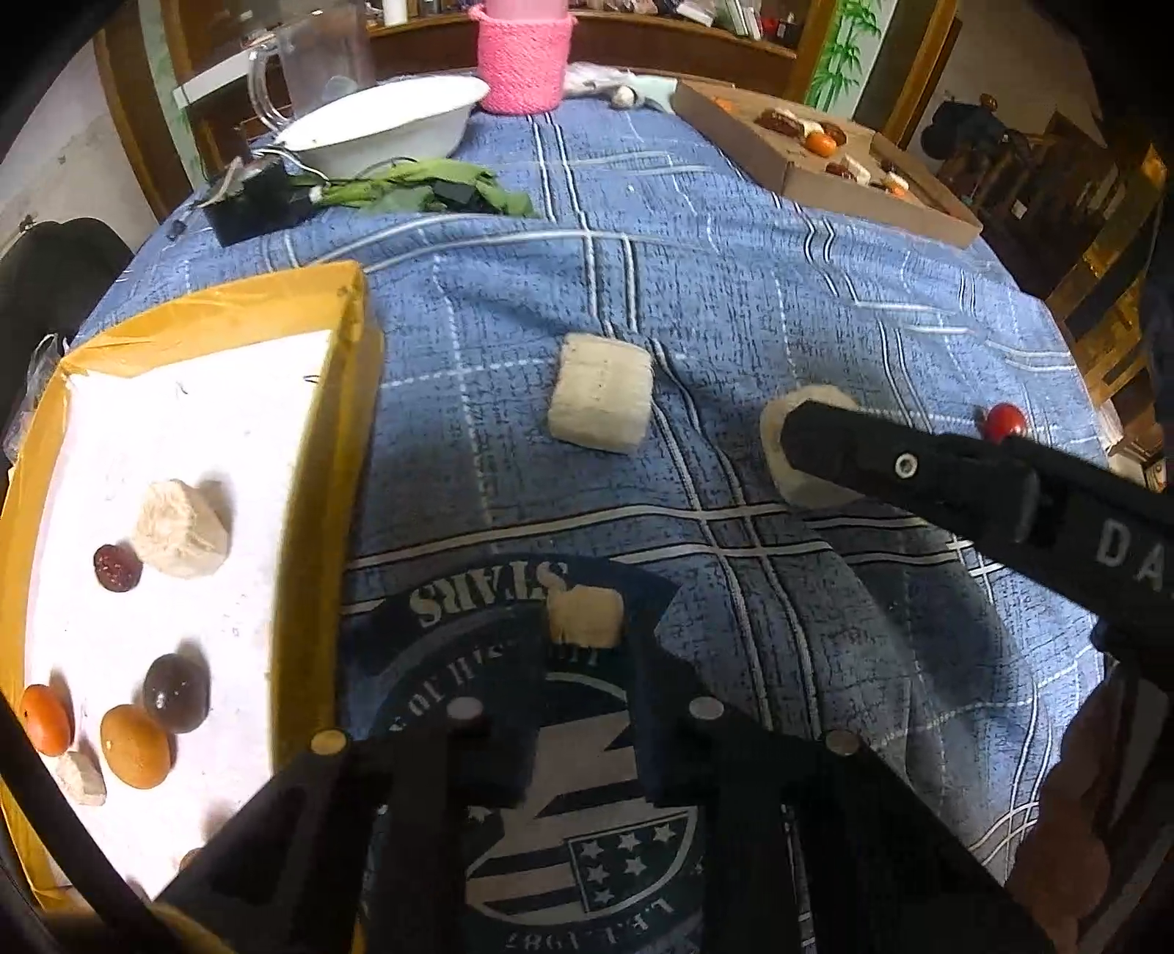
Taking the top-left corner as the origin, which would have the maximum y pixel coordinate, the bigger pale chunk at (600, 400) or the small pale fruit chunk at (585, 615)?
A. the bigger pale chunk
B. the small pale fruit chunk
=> B. the small pale fruit chunk
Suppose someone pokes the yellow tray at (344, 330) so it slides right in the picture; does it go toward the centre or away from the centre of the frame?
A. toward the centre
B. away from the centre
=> A. toward the centre
